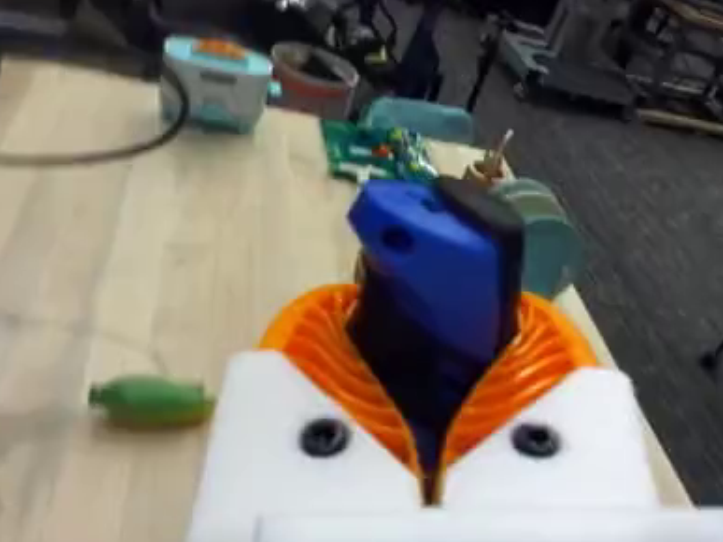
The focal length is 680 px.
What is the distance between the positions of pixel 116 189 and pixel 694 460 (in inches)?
71.86

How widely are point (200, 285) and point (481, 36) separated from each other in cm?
429.0

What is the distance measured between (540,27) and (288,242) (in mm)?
4224

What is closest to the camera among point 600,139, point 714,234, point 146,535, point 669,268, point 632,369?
point 146,535

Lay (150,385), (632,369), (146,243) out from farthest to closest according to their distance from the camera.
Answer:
(632,369) > (146,243) > (150,385)

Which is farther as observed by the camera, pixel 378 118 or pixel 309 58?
pixel 378 118

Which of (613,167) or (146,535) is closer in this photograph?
(146,535)

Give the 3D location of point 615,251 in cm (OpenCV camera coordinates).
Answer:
(105.8, -8.2, 277.6)

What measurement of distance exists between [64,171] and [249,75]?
0.258 meters

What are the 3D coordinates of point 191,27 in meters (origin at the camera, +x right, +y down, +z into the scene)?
(-0.445, -0.644, 1.818)

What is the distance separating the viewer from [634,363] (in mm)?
2231

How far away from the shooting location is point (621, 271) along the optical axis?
105.04 inches

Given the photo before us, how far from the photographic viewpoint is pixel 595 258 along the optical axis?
269.5 centimetres

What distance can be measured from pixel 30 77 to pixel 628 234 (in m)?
2.590

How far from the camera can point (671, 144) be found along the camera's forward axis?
12.972ft

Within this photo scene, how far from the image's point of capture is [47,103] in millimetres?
856

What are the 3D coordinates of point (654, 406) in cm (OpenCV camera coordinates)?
(91.6, 42.4, 208.8)

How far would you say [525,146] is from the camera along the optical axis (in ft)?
11.009

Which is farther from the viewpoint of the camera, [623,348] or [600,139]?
[600,139]

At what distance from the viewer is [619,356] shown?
223.8cm

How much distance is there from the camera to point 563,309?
0.809 meters

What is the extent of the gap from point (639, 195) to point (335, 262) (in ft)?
9.501

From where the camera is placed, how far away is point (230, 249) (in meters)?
0.736
